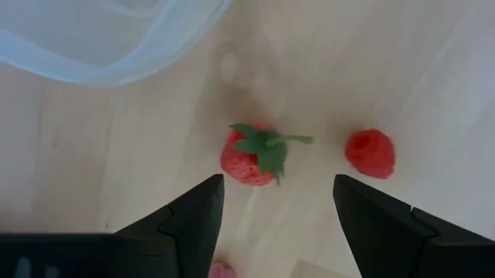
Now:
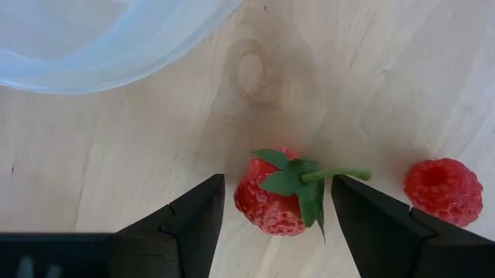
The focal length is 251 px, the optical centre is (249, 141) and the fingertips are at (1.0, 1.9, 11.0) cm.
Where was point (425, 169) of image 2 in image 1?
[357, 137]
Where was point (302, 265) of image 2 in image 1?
[271, 210]
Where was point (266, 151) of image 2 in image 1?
[241, 126]
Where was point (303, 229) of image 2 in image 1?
[268, 180]
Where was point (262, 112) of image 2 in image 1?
[239, 96]
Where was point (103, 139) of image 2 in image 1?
[120, 120]
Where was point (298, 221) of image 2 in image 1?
[262, 173]
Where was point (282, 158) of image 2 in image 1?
[252, 128]
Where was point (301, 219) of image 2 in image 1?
[263, 172]
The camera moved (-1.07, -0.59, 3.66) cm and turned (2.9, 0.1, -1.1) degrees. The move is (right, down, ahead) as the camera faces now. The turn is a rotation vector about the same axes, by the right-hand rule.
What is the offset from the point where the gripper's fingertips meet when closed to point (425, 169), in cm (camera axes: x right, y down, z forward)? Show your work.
In image 1: (357, 137)
Lens distortion: small
Corrected for the turn = (357, 137) rotated by (-2.9, -0.1, 1.1) degrees = (356, 152)
Shift in x = 356 - 425 = -69 px
Pixels from centre = 356 - 249 = 107 px
Depth = (focal length · move right - pixels from centre · move ahead) / shift = (251 · (-1.07) - 107 · 3.66) / (-69) = (-268.57 - 391.62) / (-69) = -660.19 / (-69) = 9.6 cm
Right of the camera = (x - centre x) · depth / focal length = (425 - 249) · 9.6 / 251 = 6.7 cm
Down from the camera = (y - centre y) · depth / focal length = (169 - 141) · 9.6 / 251 = 1.1 cm
Offset = (right, down, depth) - fingertips = (6.7, 1.1, 9.6) - (1.0, 1.9, 11.0) = (5.7, -0.8, -1.4) cm
If I closed now, would that point be between the fingertips? no
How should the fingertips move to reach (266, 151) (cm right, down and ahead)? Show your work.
In image 1: (241, 126)
Lens distortion: small
Corrected for the turn = (241, 126) rotated by (-2.9, -0.1, 1.1) degrees = (241, 139)
Shift in x = 241 - 266 = -25 px
Pixels from centre = 241 - 249 = -8 px
Depth = (focal length · move right - pixels from centre · move ahead) / shift = (251 · (-1.07) - (-8) · 3.66) / (-25) = (-268.57 - (-29.28)) / (-25) = -239.29 / (-25) = 9.6 cm
Right of the camera = (x - centre x) · depth / focal length = (266 - 249) · 9.6 / 251 = 0.7 cm
Down from the camera = (y - centre y) · depth / focal length = (151 - 141) · 9.6 / 251 = 0.4 cm
Offset = (right, down, depth) - fingertips = (0.7, 0.4, 9.6) - (1.0, 1.9, 11.0) = (-0.3, -1.5, -1.4) cm
If I closed now, would that point be between the fingertips? no
